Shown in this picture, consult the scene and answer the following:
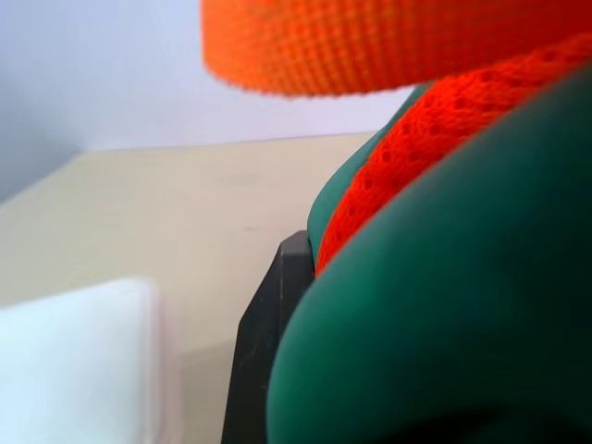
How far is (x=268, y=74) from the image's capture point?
0.082 meters

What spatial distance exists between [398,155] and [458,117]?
1.3 cm

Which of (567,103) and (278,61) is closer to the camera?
(567,103)

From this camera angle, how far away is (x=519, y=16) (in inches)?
1.80

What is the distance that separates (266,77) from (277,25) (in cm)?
1.2

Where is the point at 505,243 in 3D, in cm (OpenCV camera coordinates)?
(3.2, 0.3, 5.4)

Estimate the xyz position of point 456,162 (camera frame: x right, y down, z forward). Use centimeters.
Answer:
(2.8, -1.0, 6.2)

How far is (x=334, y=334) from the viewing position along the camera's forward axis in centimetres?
6.2

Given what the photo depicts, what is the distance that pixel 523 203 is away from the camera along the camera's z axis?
52mm

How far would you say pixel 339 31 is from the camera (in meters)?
0.058

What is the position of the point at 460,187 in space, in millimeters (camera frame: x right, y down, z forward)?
(27, -5, 58)

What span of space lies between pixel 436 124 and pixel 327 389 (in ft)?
0.174

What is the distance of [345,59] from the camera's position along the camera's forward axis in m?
0.067

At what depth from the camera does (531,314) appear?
54mm

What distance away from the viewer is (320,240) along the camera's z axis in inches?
3.15

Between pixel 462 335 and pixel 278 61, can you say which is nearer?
pixel 462 335

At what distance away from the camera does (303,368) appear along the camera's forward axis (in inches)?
2.52

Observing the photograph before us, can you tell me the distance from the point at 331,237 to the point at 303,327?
19 millimetres

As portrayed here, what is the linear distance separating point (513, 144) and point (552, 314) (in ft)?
0.086

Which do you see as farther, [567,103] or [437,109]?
[437,109]
